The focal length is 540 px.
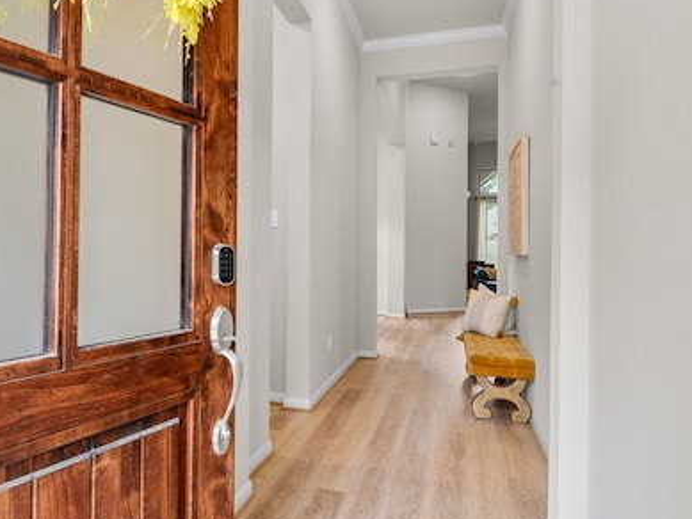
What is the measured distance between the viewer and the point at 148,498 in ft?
2.87

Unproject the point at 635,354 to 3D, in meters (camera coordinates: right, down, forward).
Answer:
(0.66, 0.22, 1.35)

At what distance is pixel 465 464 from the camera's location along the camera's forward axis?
2.78 meters

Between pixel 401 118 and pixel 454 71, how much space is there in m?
2.56

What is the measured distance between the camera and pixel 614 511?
1.48 m

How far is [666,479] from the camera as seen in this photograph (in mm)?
1145

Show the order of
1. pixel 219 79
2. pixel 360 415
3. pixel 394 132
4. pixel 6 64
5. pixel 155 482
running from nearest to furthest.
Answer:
pixel 6 64 < pixel 155 482 < pixel 219 79 < pixel 360 415 < pixel 394 132

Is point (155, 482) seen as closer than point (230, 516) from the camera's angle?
Yes

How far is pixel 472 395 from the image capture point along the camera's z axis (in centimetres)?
406

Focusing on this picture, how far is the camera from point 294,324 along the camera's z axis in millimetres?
3586

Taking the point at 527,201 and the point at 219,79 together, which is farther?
the point at 527,201

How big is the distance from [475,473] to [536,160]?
1.78 m

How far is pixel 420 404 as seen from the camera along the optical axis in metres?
3.81

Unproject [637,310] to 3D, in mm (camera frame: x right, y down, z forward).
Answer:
(665, 119, 1349)

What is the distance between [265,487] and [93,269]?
6.21 ft

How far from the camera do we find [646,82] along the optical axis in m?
1.30

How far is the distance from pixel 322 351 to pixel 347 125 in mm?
1954

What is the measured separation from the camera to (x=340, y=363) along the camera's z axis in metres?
4.48

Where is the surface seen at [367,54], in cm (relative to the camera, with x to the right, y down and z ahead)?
(18, -196, 526)

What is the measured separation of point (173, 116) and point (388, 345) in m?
5.27

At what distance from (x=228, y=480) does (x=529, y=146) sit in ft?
10.0

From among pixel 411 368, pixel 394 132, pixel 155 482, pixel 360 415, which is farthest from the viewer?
pixel 394 132
